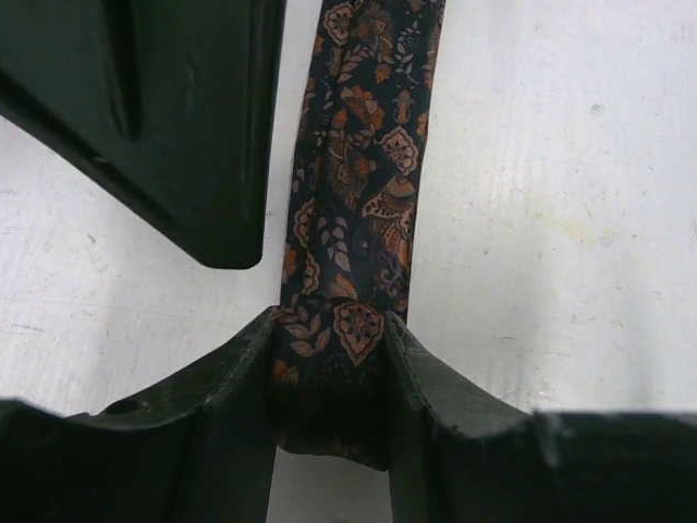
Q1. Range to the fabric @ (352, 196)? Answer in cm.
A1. I'd estimate 16.1cm.

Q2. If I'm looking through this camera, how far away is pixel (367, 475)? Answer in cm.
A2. I'd estimate 14.3cm.

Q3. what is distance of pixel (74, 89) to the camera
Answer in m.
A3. Roughly 0.074m from the viewpoint.

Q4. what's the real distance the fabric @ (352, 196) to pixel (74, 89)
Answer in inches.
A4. Estimated: 3.8in.

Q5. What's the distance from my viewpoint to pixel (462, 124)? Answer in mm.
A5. Roughly 178mm.

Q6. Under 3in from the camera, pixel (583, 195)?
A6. no

